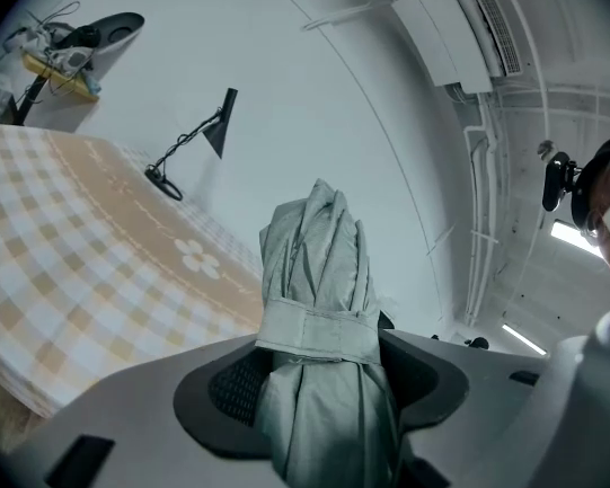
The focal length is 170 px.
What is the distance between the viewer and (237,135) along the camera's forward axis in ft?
2.883

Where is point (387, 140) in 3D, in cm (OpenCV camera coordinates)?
(64.3, -84.5, 115.3)

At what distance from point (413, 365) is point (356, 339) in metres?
0.034

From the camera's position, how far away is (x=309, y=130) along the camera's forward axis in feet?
3.235

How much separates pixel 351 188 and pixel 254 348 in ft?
4.168

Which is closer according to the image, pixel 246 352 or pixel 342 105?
pixel 246 352

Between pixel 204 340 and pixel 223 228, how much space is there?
75.9 cm

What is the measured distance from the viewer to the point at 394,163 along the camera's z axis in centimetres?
124.0

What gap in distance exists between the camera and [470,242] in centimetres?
211.9

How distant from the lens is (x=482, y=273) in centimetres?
172.4

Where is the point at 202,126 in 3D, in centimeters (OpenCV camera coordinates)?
(-43.3, -48.1, 58.1)

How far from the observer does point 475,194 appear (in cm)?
124.1

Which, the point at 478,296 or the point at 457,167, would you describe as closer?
the point at 457,167

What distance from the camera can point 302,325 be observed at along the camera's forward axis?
8.8 cm

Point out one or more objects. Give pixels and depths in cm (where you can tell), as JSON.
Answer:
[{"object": "umbrella", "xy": [318, 284], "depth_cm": 9.8}, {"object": "table", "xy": [65, 249]}]

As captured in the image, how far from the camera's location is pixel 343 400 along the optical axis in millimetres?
68

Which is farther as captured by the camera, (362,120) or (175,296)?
(362,120)

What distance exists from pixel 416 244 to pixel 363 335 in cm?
195.1
